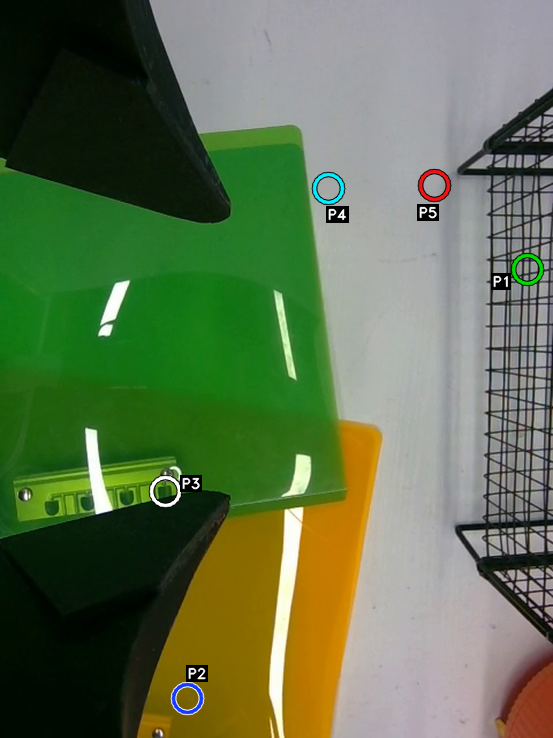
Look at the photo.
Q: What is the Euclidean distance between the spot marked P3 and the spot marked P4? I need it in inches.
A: approximately 8.6 in
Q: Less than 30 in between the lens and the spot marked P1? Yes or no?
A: yes
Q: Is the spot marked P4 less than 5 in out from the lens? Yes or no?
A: no
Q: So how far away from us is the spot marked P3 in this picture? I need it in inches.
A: approximately 11.0 in
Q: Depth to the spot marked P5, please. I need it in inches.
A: approximately 11.6 in
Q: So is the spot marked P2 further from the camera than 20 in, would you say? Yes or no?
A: no
